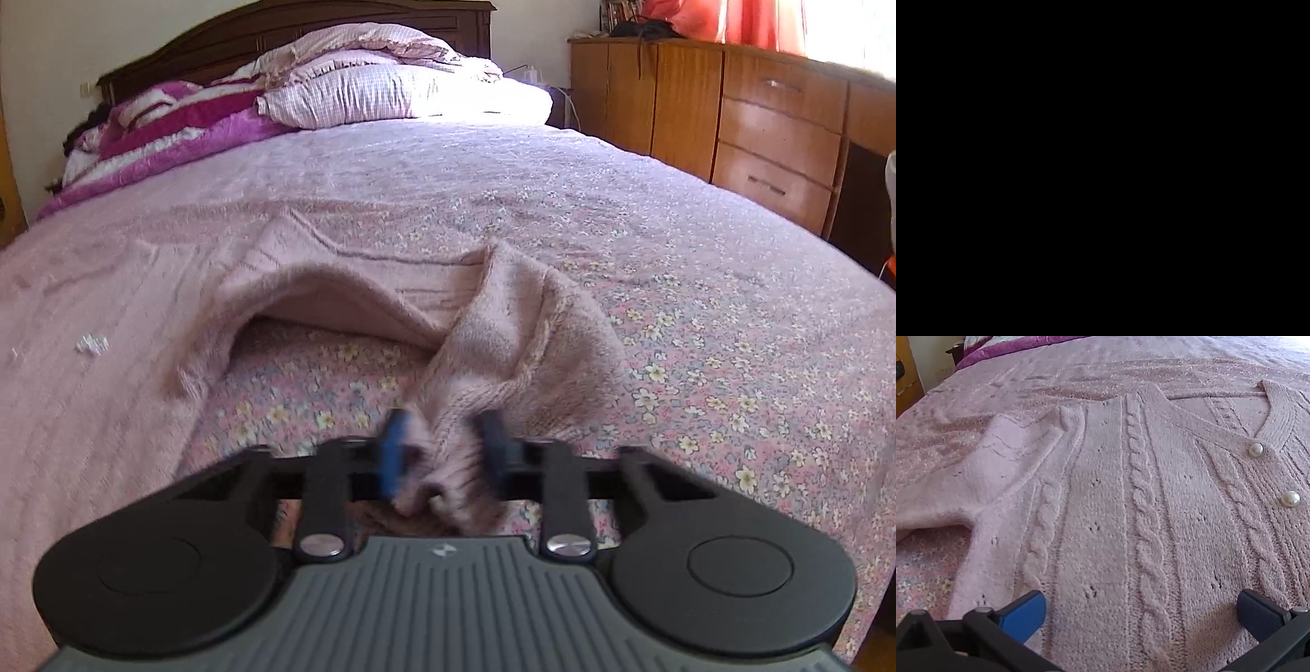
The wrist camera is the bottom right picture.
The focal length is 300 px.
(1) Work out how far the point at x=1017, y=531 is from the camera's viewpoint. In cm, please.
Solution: Roughly 21.2 centimetres.
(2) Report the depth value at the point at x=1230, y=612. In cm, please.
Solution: I'd say 14.0 centimetres.
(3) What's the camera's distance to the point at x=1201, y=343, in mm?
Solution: About 707 millimetres.
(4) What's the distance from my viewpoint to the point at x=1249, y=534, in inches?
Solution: Close to 7.0 inches.
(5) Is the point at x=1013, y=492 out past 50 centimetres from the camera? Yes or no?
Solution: no
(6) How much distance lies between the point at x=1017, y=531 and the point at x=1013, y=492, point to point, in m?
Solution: 0.048 metres or so.
